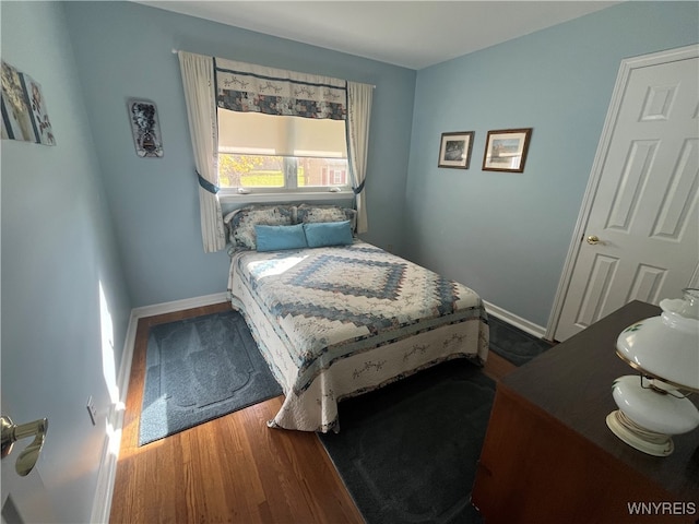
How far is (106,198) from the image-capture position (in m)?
2.37

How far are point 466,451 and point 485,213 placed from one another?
2.18 meters

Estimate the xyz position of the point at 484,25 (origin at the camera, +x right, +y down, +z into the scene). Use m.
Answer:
(1.06, -1.85, 2.31)

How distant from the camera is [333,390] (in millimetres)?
1558

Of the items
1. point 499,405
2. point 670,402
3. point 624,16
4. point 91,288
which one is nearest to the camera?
point 670,402

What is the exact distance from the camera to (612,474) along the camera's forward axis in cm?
77

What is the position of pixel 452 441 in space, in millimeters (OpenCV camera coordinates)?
(571, 994, 1633)

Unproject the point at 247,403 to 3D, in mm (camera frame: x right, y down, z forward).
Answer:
(-637, 883, 1843)

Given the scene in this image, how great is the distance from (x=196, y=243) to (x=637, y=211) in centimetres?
354

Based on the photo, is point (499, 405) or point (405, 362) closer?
point (499, 405)

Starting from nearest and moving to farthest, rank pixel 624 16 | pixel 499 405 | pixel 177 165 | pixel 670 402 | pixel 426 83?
pixel 670 402
pixel 499 405
pixel 624 16
pixel 177 165
pixel 426 83

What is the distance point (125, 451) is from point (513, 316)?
3.09m

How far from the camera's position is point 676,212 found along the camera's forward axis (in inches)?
73.0

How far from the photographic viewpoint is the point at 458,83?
9.94ft

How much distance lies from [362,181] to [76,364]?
9.46 ft

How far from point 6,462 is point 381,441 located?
1509 millimetres

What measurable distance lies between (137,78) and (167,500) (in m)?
2.79

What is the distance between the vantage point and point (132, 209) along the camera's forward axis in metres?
2.51

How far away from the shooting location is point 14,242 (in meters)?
0.89

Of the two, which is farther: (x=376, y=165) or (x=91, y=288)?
(x=376, y=165)

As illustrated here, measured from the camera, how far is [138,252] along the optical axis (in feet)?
8.58

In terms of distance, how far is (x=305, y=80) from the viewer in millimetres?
2828

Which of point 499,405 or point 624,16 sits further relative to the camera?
point 624,16
